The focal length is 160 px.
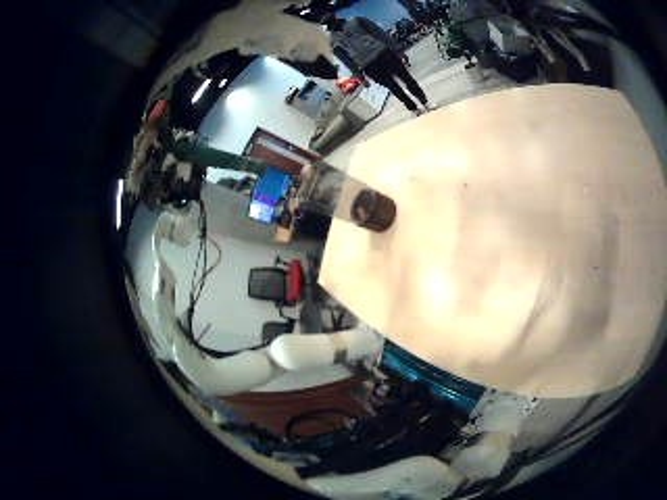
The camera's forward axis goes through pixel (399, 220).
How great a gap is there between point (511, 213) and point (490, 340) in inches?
9.73

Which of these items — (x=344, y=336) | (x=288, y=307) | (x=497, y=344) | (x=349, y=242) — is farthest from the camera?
(x=288, y=307)

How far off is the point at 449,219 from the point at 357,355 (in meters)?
0.463

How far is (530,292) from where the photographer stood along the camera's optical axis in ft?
0.673

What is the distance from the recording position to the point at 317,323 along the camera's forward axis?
1016 mm

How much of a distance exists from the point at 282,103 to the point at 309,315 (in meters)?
4.715

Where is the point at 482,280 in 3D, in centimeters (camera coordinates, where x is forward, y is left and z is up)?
(26.8, -15.7, -11.6)

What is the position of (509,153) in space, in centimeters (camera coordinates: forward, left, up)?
(29.3, -24.8, 15.3)

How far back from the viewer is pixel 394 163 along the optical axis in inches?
21.31

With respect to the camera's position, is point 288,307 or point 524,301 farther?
point 288,307

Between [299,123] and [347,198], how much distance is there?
14.998 ft

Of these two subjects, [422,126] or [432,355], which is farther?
[422,126]

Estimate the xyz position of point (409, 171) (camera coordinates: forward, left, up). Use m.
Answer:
(0.481, -0.028, 0.153)

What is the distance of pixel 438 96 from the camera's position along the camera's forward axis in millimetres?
1624

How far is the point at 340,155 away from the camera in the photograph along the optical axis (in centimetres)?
297.6

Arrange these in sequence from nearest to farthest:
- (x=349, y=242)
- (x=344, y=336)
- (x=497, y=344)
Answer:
1. (x=497, y=344)
2. (x=344, y=336)
3. (x=349, y=242)

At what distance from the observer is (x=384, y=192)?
1.739ft

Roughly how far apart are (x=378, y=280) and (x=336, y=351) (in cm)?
23.7

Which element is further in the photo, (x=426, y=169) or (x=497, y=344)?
(x=426, y=169)

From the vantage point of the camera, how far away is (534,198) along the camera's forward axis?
0.791ft

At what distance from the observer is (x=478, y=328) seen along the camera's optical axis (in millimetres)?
241

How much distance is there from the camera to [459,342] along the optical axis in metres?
0.252

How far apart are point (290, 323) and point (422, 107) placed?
2.881 metres
